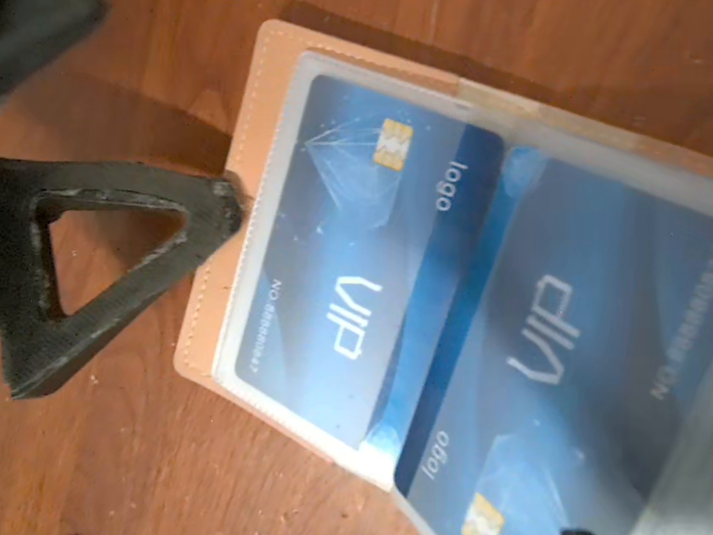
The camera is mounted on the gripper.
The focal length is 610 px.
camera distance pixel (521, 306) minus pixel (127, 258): -8.0cm
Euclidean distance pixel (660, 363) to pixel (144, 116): 16.5cm
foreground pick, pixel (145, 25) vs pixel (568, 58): pixel (568, 58)
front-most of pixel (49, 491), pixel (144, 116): pixel (144, 116)
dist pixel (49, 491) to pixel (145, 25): 17.0cm
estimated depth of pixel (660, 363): 11.2cm
